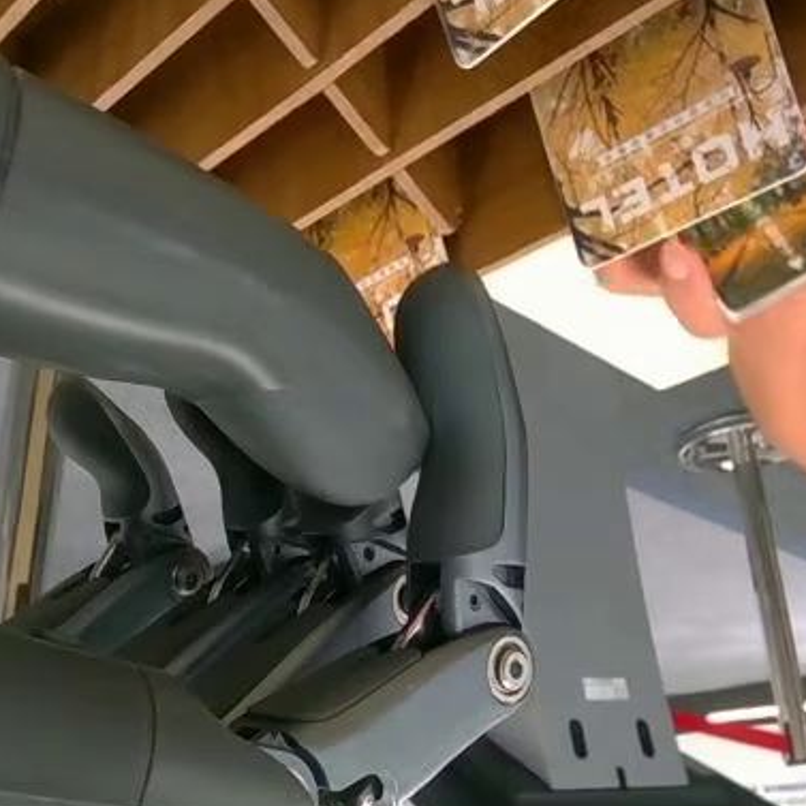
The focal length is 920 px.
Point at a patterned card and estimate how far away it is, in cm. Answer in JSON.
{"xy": [670, 116], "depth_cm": 19.4}
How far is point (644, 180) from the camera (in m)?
0.199
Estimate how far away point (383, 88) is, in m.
0.218
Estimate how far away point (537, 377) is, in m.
1.281
